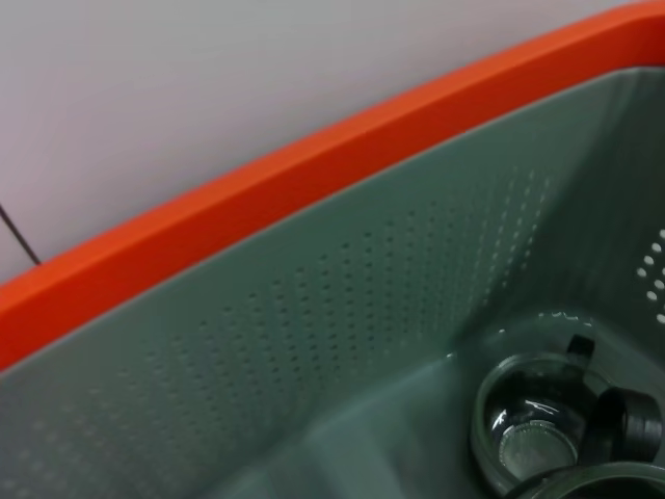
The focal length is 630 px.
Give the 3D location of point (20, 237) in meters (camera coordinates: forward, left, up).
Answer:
(0.217, 0.104, 0.005)

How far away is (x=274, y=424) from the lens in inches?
12.14

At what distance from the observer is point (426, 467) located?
0.32 meters

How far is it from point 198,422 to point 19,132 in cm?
13.6

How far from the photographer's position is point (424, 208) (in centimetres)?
25.0

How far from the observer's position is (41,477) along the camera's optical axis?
0.750ft

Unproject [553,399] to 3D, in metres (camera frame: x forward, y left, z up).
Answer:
(0.321, -0.115, -0.074)

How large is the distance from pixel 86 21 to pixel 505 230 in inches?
7.86

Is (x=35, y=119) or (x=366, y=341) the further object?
(x=366, y=341)

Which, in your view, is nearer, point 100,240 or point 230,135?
point 100,240

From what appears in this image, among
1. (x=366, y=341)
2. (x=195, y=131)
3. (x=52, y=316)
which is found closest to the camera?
(x=52, y=316)

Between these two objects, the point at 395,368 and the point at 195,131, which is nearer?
the point at 195,131

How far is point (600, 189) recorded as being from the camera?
0.30 m

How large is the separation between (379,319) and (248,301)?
0.09 m

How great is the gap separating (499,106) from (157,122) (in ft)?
0.40

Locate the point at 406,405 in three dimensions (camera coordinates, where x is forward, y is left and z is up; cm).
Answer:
(34.4, -4.4, -8.3)

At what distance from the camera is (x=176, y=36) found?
0.641ft

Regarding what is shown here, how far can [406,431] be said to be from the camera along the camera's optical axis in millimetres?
335

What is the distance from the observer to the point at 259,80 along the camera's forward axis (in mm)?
221

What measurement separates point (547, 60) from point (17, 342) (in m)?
0.20

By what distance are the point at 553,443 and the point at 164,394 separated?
200 millimetres

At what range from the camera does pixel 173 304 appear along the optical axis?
20.8cm

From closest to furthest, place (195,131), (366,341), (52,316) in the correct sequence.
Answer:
(52,316) → (195,131) → (366,341)
